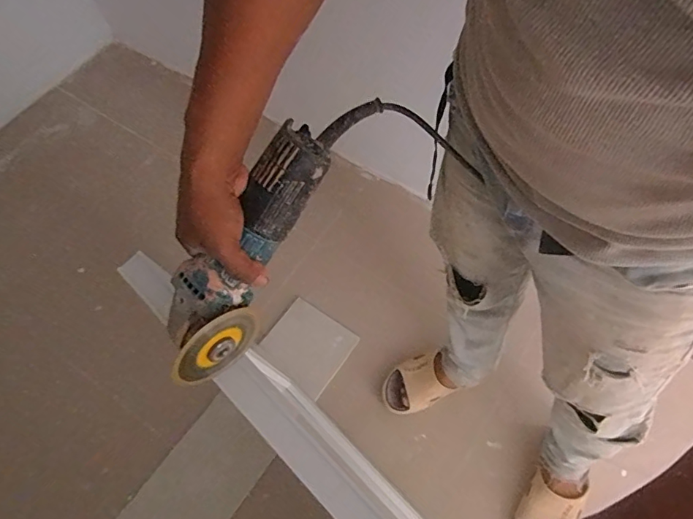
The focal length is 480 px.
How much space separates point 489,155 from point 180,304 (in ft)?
1.067

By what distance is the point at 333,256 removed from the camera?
120.2 centimetres

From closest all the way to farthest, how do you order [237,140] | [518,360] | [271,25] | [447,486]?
[271,25] → [237,140] → [447,486] → [518,360]

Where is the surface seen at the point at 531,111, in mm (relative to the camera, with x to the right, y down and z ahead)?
(113, -90, 289)

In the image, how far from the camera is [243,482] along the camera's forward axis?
1.059 metres

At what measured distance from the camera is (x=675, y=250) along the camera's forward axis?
0.362 meters

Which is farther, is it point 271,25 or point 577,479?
point 577,479

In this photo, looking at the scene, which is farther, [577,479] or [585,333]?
[577,479]

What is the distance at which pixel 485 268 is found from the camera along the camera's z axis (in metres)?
0.670

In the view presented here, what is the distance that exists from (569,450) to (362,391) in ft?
1.489

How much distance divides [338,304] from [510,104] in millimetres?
915

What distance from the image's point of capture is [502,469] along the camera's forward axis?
994 mm

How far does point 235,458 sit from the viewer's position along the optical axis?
1.086 meters

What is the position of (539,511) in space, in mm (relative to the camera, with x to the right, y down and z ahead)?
(366, 480, 891)

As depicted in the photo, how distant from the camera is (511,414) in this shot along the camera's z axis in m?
1.051

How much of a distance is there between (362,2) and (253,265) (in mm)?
301

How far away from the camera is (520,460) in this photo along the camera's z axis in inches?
39.29

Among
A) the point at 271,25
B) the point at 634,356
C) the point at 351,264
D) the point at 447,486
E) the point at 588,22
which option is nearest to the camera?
the point at 588,22

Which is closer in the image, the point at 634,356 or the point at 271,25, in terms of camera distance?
the point at 271,25

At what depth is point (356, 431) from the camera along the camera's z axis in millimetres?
1061

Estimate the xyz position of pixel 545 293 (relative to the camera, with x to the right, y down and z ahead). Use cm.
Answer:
(22.2, 3.8, 52.6)

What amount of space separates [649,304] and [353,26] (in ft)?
1.349

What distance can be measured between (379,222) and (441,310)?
0.273 m
